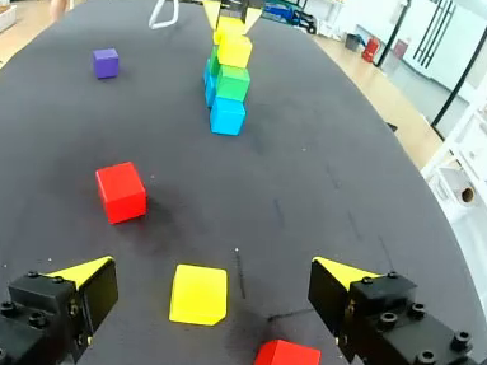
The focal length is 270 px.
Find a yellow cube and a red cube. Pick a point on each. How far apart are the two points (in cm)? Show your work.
Yellow cube: pixel (198, 288), depth ≈ 14.2 cm
Red cube: pixel (122, 192), depth ≈ 17.5 cm
Difference across the image ≈ 7.5 cm
Depth difference = 17.5 − 14.2 = 3.3 cm
Straight-line distance = √(difference across the image² + depth difference²) = √(7.5² + 3.3²) = 8.2 cm
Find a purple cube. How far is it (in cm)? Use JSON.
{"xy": [106, 59], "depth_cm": 30.0}
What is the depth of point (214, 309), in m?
0.135
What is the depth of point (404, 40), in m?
2.975
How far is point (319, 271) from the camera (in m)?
0.095
